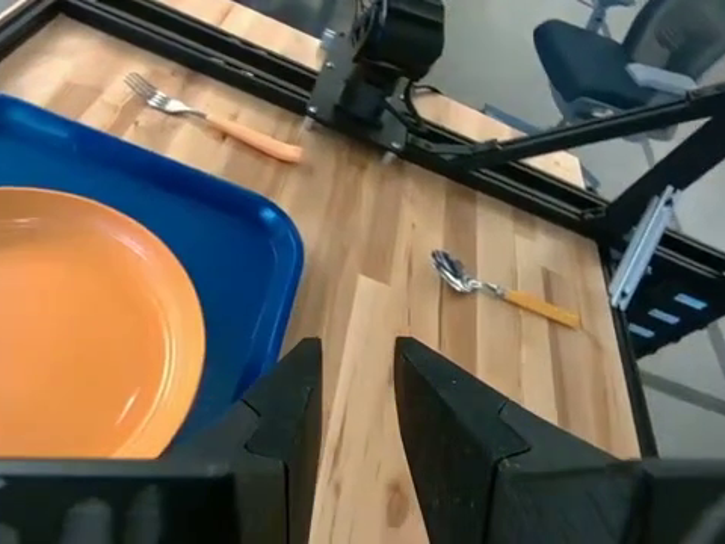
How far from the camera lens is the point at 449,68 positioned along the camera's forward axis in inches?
102.07

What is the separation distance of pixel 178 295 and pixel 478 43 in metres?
2.652

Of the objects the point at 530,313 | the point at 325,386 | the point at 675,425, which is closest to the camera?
the point at 325,386

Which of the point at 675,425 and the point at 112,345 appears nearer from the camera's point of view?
the point at 112,345

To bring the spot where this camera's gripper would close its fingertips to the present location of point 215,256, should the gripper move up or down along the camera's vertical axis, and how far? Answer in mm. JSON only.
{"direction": "up", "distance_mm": 35}

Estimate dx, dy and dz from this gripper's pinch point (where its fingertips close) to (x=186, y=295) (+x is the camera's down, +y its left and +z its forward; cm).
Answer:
(-0.2, 13.5, 25.4)

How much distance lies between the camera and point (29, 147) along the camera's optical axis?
1.383 ft

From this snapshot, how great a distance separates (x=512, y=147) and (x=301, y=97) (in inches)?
10.36

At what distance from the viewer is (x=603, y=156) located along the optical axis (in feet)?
7.568

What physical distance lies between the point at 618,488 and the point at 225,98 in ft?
1.967

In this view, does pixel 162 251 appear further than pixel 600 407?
No

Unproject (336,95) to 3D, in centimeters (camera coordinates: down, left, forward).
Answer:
(-21.6, 3.4, 60.1)

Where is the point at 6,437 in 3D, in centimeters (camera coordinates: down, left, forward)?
(10.4, 22.4, 28.5)

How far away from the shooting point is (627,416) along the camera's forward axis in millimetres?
528

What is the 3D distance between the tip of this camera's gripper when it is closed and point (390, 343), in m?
0.354

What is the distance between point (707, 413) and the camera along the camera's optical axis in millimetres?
1975

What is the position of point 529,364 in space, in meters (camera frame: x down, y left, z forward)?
(0.095, -0.169, 0.514)

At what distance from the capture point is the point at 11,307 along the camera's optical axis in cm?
33.1

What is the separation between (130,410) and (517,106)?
8.531ft

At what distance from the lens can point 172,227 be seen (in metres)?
0.436

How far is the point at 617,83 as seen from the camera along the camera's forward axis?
1.960m

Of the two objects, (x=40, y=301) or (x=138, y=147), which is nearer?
(x=40, y=301)

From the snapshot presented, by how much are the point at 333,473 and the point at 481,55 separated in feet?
8.667

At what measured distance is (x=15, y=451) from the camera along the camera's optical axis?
284mm

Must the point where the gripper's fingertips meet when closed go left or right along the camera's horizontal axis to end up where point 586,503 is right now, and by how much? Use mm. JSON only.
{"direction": "right", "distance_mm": 20}

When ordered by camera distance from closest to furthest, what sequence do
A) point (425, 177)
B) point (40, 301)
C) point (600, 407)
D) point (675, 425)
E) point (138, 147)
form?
point (40, 301) → point (138, 147) → point (600, 407) → point (425, 177) → point (675, 425)

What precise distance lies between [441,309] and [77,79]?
0.452 metres
